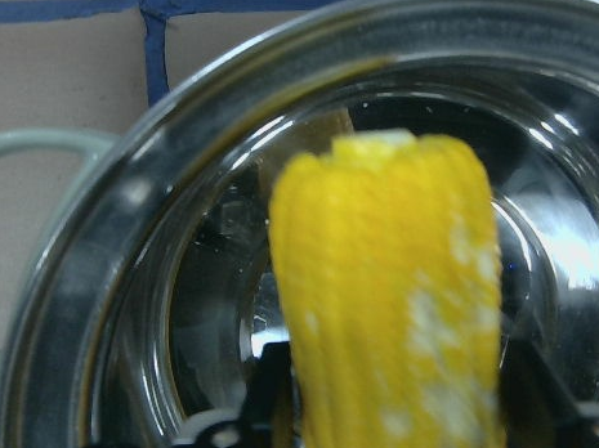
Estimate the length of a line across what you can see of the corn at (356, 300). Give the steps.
Actual span ≈ 5.2 cm
Edges: (280, 303), (498, 296)
Apparent span = √((498 − 280)² + (303 − 296)²) = 218 px
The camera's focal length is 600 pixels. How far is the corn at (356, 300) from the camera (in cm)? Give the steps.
Distance = focal length × actual span ÷ apparent span = 600 × 5.2 ÷ 218 = 14.3 cm
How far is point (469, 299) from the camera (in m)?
0.140
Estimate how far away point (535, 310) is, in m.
0.261
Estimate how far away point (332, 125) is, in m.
0.199
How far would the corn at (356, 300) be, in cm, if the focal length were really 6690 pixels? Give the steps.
Distance = focal length × actual span ÷ apparent span = 6690 × 5.2 ÷ 218 = 159.6 cm
